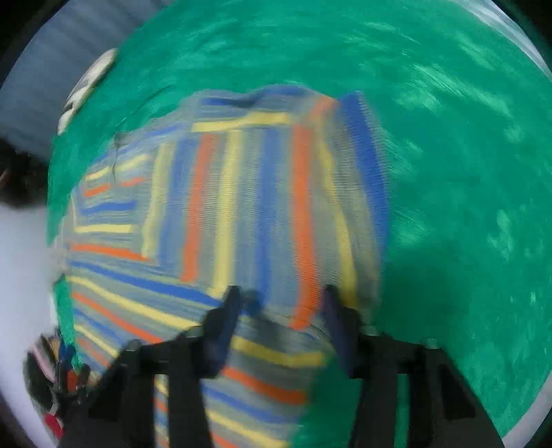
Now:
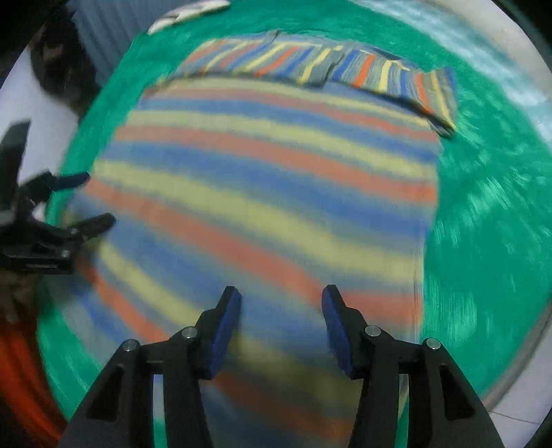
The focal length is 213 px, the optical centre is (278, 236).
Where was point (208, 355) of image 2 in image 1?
on the gripper
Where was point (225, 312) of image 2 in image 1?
on the gripper
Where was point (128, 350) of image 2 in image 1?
on the gripper
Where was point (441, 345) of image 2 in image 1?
on the gripper
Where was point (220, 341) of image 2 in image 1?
on the gripper
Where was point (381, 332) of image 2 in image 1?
on the gripper
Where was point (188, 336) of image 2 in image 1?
on the gripper
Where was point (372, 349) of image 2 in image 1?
on the gripper
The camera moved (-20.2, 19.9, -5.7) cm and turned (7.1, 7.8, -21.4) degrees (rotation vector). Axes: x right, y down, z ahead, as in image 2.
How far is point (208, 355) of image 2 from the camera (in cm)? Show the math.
Same point in image 1: it moves with the camera, so can't triangulate
Depth ≈ 6.7 cm
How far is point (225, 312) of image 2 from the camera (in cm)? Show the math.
Same point in image 1: it moves with the camera, so can't triangulate
Depth ≈ 9.1 cm
